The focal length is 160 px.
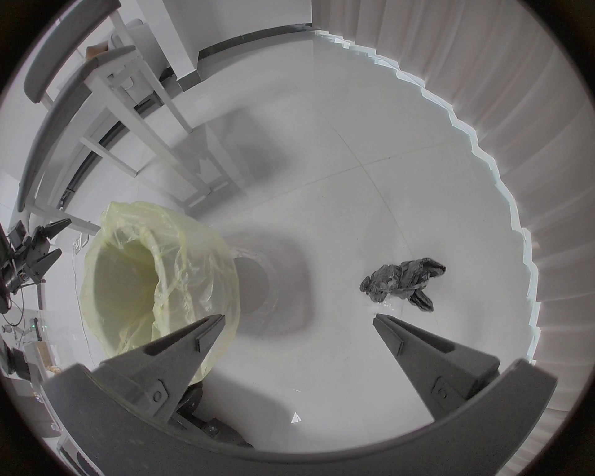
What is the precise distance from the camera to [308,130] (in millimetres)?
472

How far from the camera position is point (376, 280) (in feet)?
0.905

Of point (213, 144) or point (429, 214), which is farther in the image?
point (213, 144)

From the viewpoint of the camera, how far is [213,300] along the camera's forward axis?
0.586 ft

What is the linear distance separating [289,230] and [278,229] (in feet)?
0.096

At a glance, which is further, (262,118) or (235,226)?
(262,118)

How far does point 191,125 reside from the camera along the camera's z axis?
0.539 metres

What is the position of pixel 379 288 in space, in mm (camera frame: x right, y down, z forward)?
(151, 91, 268)

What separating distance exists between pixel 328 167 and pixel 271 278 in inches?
13.33

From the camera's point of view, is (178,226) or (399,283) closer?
(178,226)

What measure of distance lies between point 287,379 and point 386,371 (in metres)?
0.251

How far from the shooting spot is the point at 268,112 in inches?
20.04

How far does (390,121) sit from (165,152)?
2.345 feet

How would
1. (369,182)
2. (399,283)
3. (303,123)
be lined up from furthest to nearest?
(303,123), (369,182), (399,283)

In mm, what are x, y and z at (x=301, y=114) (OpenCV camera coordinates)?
(13, -449, 495)

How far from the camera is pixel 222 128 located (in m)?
0.509

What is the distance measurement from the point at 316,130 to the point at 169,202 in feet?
1.806

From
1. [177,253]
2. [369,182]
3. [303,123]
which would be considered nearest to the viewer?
[177,253]

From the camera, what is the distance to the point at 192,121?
0.545 metres

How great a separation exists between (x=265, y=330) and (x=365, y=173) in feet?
1.631

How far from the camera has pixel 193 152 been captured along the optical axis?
0.491 metres

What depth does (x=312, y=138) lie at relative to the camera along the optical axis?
1.514ft

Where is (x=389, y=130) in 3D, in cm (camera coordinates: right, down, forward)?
(33.0, -38.9, 46.0)
